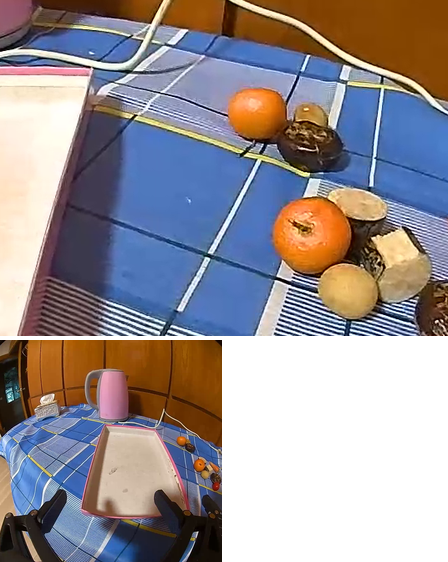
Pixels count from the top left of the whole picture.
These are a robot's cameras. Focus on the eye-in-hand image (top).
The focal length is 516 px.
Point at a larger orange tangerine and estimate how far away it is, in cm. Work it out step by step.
Position in the image: (310, 234)
Edges: (277, 254), (344, 214)
Apparent size = √((344 − 277)² + (254 − 214)²) = 78 px
Physical size ≈ 3.8 cm
Distance from the camera = focal length × physical size / apparent size = 516 × 3.8 / 78 = 25.1 cm
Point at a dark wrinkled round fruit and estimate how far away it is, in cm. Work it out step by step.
Position in the image: (310, 145)
Edges: (279, 135), (340, 157)
Apparent size = √((340 − 279)² + (157 − 135)²) = 65 px
Physical size ≈ 4.4 cm
Distance from the camera = focal length × physical size / apparent size = 516 × 4.4 / 65 = 34.9 cm
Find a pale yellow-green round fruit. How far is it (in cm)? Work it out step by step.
Position in the image: (347, 289)
Edges: (319, 277), (377, 305)
Apparent size = √((377 − 319)² + (305 − 277)²) = 64 px
Physical size ≈ 3.1 cm
Distance from the camera = focal length × physical size / apparent size = 516 × 3.1 / 64 = 25.0 cm
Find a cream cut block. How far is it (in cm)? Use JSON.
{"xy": [398, 259], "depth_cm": 24.4}
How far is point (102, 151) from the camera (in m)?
0.327
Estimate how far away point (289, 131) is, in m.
0.347
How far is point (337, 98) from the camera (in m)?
0.434
